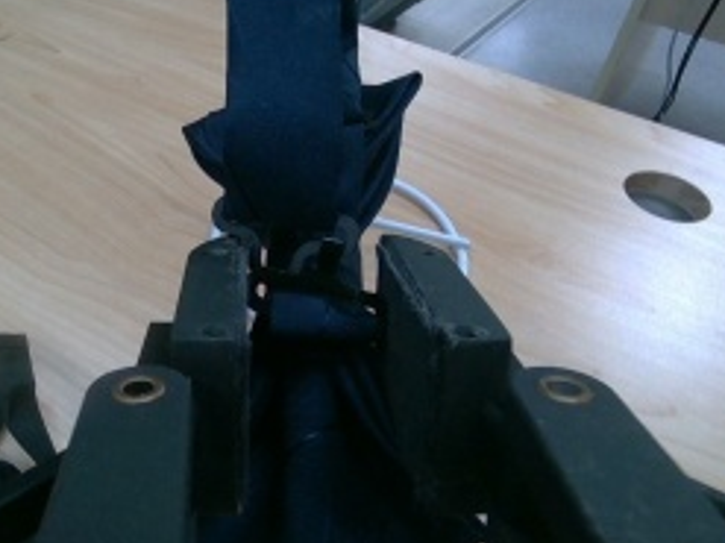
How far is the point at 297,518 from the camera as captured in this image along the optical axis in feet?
0.284

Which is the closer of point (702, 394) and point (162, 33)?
point (702, 394)

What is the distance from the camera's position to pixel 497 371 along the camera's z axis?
0.265 feet

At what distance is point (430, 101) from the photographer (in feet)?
1.522

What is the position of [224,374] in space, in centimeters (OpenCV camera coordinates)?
(-1.7, 1.2, 7.5)

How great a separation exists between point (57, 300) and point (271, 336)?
0.231 meters

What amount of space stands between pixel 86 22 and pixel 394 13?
1545mm

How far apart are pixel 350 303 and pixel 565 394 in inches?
1.70

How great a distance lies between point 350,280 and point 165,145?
1.020 feet

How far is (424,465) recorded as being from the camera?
0.085 metres

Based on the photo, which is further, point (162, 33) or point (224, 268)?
point (162, 33)

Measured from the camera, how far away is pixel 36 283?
0.298m

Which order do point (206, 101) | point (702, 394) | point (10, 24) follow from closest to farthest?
point (702, 394)
point (206, 101)
point (10, 24)

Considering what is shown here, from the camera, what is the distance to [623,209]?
40.3cm

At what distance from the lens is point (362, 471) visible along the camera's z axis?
0.309 feet

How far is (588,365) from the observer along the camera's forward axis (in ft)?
1.034

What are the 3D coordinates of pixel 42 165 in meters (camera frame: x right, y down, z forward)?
(-0.194, -0.064, 0.361)
